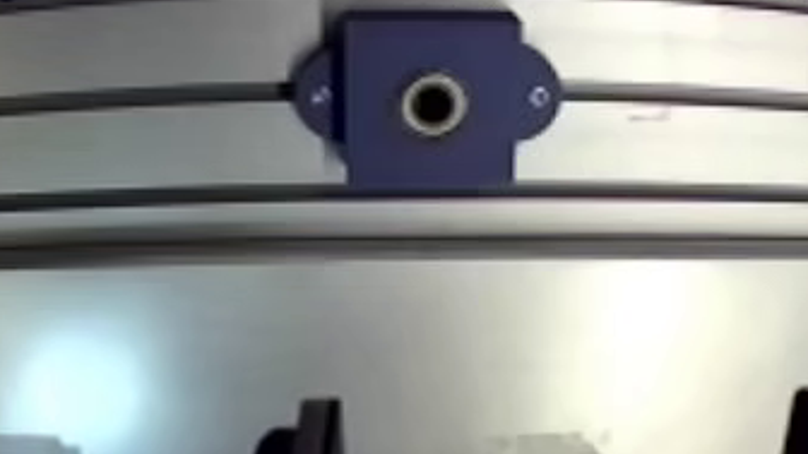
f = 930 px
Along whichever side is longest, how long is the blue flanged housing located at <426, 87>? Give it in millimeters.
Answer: 119
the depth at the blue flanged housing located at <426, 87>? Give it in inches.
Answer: 15.2
